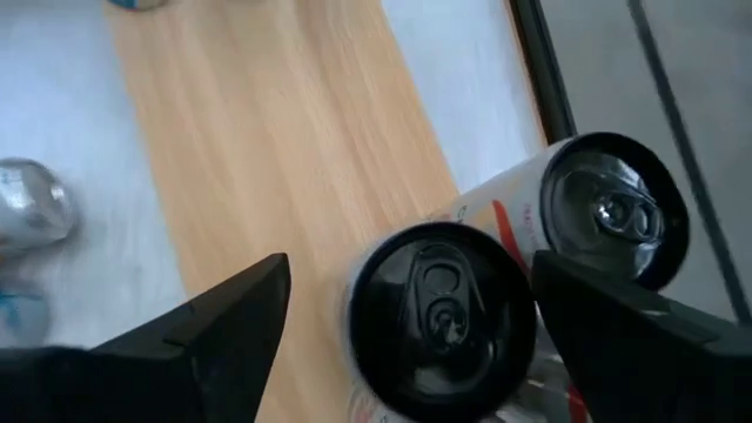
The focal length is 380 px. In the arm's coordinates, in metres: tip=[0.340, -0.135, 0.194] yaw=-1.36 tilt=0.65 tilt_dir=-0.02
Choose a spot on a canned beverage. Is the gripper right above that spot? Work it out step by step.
Canned beverage: pixel (585, 203)
Going straight down, the gripper lands at: (410, 276)
Error right in the picture ≈ 0.057 m
Error up in the picture ≈ 0.024 m
Picture right, in the arm's axes = (cos(yaw), sin(yaw)) = (cos(-1.36), sin(-1.36)) = (0.209, -0.978)
Picture up, in the arm's axes = (-sin(yaw), cos(yaw)) = (0.978, 0.209)
Move = error right × picture right + error up × picture up = 0.057 × (0.209, -0.978) + 0.024 × (0.978, 0.209) = (0.035, -0.051) m
New position = tip + move = (0.340, -0.135) + (0.035, -0.051) = (0.375, -0.186) m
Distance to move = √(0.035² + (-0.051)²) = 0.062 m
Lined up (within 0.02 m)? 0.062 ≥ 0.02, so no
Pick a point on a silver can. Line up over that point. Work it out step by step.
Silver can: pixel (38, 210)
Going straight down, the gripper lands at: (410, 276)
Error right in the picture ≈ -0.188 m
Error up in the picture ≈ 0.047 m
Picture right, in the arm's axes = (cos(yaw), sin(yaw)) = (cos(-1.36), sin(-1.36)) = (0.209, -0.978)
Picture up, in the arm's axes = (-sin(yaw), cos(yaw)) = (0.978, 0.209)
Move = error right × picture right + error up × picture up = -0.188 × (0.209, -0.978) + 0.047 × (0.978, 0.209) = (0.007, 0.194) m
New position = tip + move = (0.340, -0.135) + (0.007, 0.194) = (0.347, 0.059) m
Distance to move = √(0.007² + 0.194²) = 0.194 m
Already lined up (within 0.02 m)? 0.194 ≥ 0.02, so no
